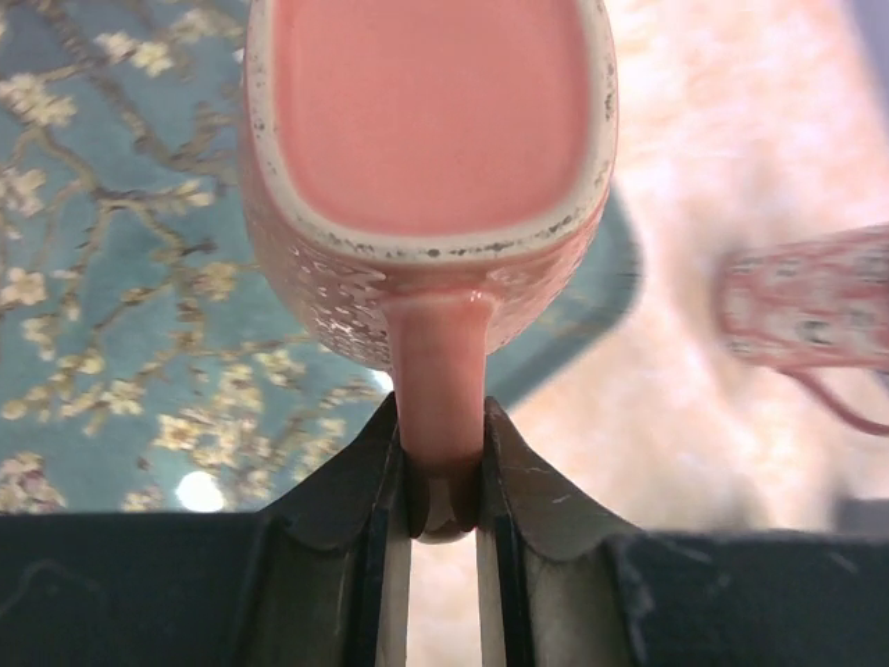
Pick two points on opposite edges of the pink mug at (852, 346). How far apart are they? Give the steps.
True span ≈ 12.9 cm
Endpoints: (830, 234), (869, 432)
Span in pixels = sqrt((869 - 830)^2 + (432 - 234)^2) = 202 px
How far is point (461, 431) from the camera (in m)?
0.11
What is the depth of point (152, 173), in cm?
26.2
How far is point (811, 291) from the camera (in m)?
0.36
